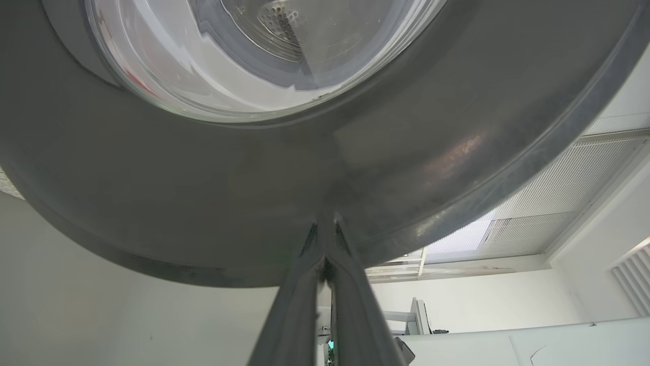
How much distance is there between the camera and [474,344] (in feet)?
3.011

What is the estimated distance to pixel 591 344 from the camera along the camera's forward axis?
84.1 centimetres

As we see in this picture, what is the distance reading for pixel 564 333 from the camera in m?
0.876

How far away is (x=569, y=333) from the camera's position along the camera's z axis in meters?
0.874

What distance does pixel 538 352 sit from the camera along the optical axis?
0.859 meters

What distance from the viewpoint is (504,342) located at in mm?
902
